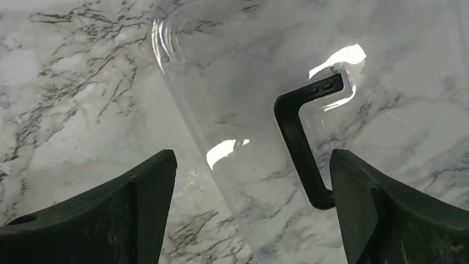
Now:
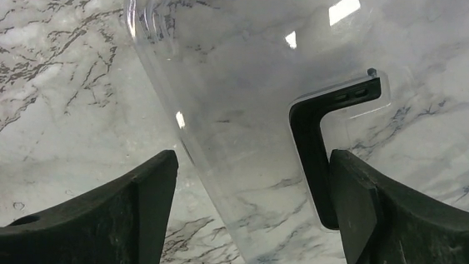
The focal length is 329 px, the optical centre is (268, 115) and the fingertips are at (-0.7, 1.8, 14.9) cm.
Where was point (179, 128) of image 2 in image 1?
[191, 128]
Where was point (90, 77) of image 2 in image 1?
[117, 92]
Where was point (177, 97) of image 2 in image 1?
[187, 103]
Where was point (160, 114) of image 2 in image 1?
[170, 119]
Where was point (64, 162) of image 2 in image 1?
[95, 164]
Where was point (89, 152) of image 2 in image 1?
[115, 154]
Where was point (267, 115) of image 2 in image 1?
[255, 114]
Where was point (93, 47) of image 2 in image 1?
[120, 68]
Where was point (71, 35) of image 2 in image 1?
[104, 60]
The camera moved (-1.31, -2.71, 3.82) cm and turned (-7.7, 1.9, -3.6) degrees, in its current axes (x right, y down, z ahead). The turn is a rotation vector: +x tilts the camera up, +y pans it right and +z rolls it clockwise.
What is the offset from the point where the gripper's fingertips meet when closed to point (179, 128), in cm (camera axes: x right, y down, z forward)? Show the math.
Same point in image 1: (191, 128)
Lens distortion: small
Corrected for the turn = (191, 128) rotated by (7.7, -1.9, 3.6) degrees = (180, 78)
Shift in y = 78 − 128 = -50 px
Pixels from centre = 78 − 115 = -37 px
Depth = (focal length × move down − pixels from centre × move ahead) ÷ shift = (329 × (-2.71) − (-37) × 3.82) ÷ (-50) = (-891.59 − (-141.34)) ÷ (-50) = -750.25 ÷ (-50) = 15.0 cm
Right of the camera = (x − centre x) × depth ÷ focal length = (179 − 268) × 15.0 ÷ 329 = -4.1 cm
Down from the camera = (y − centre y) × depth ÷ focal length = (128 − 115) × 15.0 ÷ 329 = 0.6 cm
From the fingertips = (right, down, depth) − fingertips = (-4.1, 0.6, 15.0) − (-0.7, 1.8, 14.9) = (-3.4, -1.2, 0.1) cm
Between the fingers? maybe
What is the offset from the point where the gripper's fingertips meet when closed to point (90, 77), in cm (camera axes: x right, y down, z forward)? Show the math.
Same point in image 1: (117, 92)
Lens distortion: small
Corrected for the turn = (117, 92) rotated by (7.7, -1.9, 3.6) degrees = (103, 36)
Shift in y = 36 − 77 = -41 px
Pixels from centre = 36 − 115 = -79 px
Depth = (focal length × move down − pixels from centre × move ahead) ÷ shift = (329 × (-2.71) − (-79) × 3.82) ÷ (-41) = (-891.59 − (-301.78)) ÷ (-41) = -589.81 ÷ (-41) = 14.4 cm
Right of the camera = (x − centre x) × depth ÷ focal length = (90 − 268) × 14.4 ÷ 329 = -7.8 cm
Down from the camera = (y − centre y) × depth ÷ focal length = (77 − 115) × 14.4 ÷ 329 = -1.7 cm
From the fingertips = (right, down, depth) − fingertips = (-7.8, -1.7, 14.4) − (-0.7, 1.8, 14.9) = (-7.1, -3.5, -0.5) cm
Between the fingers? no
